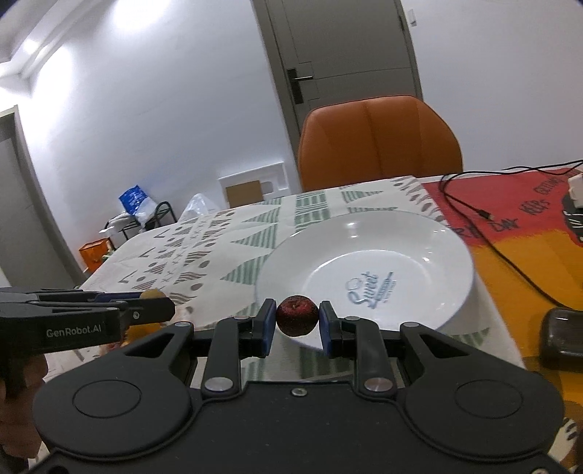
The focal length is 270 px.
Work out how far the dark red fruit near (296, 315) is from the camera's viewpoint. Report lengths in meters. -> 0.12 m
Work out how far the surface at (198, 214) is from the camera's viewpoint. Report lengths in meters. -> 1.69 m
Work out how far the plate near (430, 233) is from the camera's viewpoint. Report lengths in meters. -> 0.27 m
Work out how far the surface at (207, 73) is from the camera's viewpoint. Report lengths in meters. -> 1.44 m
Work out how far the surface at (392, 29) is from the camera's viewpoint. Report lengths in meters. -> 1.22 m
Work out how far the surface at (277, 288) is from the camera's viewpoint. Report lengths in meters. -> 0.27 m
